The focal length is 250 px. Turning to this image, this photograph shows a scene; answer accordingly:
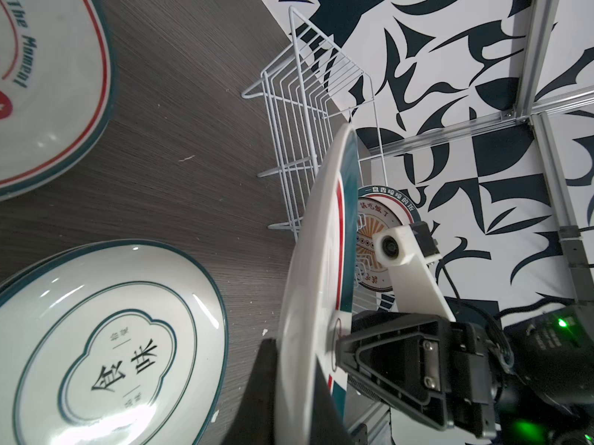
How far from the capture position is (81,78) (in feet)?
0.522

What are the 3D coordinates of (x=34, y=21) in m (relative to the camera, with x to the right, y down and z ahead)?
(-0.169, -0.121, 0.145)

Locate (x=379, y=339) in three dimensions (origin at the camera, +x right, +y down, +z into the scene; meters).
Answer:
(0.057, 0.076, 0.180)

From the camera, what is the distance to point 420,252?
229mm

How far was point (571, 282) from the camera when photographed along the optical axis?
2.038ft

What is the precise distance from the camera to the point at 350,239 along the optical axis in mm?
184

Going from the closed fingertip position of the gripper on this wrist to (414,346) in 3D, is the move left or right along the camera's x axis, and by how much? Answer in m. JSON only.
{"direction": "right", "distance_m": 0.089}

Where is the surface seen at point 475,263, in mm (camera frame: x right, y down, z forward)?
(493, 106, 733)

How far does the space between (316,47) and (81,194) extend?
54.9 centimetres

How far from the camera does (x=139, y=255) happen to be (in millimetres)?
180

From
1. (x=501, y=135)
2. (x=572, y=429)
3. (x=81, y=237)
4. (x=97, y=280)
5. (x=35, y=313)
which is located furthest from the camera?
(x=501, y=135)

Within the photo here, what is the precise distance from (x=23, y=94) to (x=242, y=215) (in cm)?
22.8

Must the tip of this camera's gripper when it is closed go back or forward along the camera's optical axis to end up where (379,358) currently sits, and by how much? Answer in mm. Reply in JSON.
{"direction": "forward", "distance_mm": 94}

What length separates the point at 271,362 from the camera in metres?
0.079

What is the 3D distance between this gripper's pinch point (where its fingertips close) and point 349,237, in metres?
0.104

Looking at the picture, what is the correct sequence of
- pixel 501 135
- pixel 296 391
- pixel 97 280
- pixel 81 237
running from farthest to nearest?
pixel 501 135
pixel 81 237
pixel 97 280
pixel 296 391

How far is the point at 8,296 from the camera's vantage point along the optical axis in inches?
4.90

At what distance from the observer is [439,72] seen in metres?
0.631

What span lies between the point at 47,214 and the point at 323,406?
22.3 cm

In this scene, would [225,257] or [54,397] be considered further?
[225,257]

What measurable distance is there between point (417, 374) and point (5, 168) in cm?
27.8

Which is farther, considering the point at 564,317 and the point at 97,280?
the point at 564,317

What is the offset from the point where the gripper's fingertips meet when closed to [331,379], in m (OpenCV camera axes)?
(0.030, 0.056, 0.084)

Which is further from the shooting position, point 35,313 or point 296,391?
point 35,313

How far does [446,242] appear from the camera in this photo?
77.7 centimetres

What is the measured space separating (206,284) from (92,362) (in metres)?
0.092

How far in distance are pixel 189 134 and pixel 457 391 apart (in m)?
0.323
